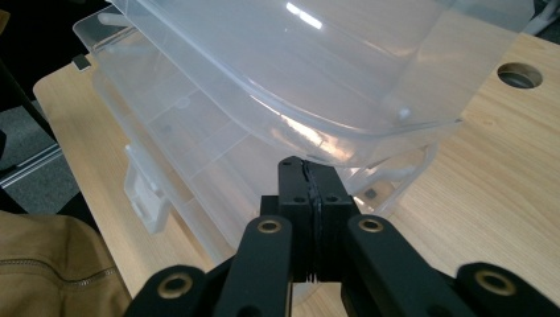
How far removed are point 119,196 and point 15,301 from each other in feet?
0.43

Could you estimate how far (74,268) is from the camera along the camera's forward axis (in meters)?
0.33

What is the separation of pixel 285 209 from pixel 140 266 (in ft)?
0.92

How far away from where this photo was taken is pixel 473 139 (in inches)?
12.86

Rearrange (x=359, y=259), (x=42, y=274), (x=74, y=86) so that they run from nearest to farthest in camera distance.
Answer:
(x=359, y=259) < (x=42, y=274) < (x=74, y=86)

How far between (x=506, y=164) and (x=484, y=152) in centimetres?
2.4

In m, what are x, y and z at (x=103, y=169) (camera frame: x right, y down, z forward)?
(-0.229, 0.015, 0.372)

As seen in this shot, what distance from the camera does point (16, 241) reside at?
286 mm

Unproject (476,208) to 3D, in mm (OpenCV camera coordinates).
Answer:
(196, 49, 284)

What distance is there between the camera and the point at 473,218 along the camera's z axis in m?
0.28

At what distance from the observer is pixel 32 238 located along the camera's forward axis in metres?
0.30

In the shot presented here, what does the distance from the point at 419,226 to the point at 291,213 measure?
9.74 inches

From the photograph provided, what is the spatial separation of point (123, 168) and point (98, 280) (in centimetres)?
13.4

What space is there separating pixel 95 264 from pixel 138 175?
152mm

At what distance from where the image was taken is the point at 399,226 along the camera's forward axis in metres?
0.28

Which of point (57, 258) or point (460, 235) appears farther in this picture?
point (57, 258)

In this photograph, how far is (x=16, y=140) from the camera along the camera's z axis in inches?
51.58

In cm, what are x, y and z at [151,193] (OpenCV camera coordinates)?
(-11.3, 3.1, 25.3)

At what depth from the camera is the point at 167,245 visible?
30.5cm

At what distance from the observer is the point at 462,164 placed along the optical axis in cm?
31.1

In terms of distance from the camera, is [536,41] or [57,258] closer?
[57,258]

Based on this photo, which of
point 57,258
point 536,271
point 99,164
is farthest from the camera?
point 99,164

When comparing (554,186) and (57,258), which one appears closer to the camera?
(554,186)
